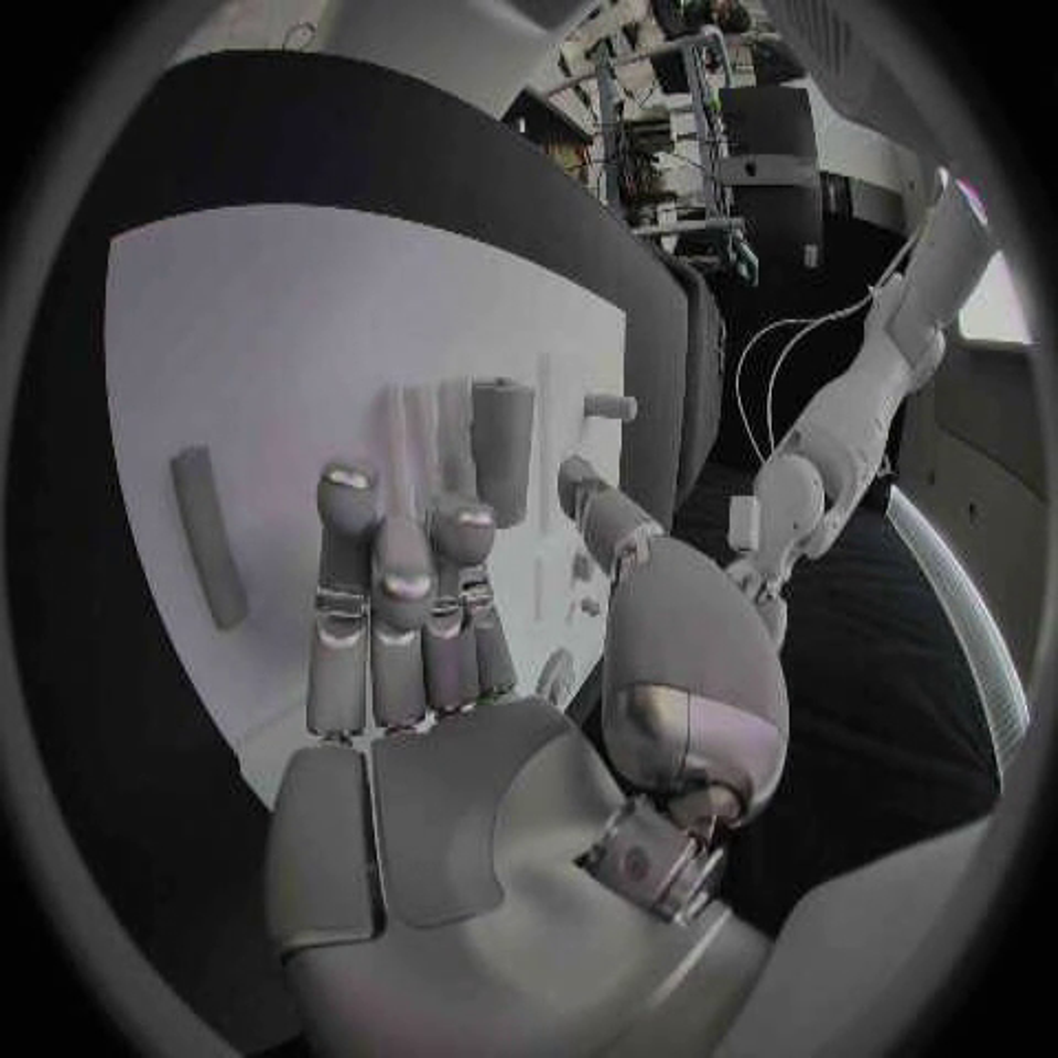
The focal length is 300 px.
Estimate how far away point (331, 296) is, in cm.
8.8
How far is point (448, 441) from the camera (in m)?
0.138
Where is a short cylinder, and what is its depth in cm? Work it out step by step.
Position in the image: (503, 448)
Opposite edges: (472, 454), (530, 454)
Size in pixels = 530 − 472 = 58 px
Actual size ≈ 2.9 cm
Distance from the camera = focal length × actual size / size in pixels = 300 × 2.9 / 58 = 15.0 cm
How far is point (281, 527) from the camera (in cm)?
9.3
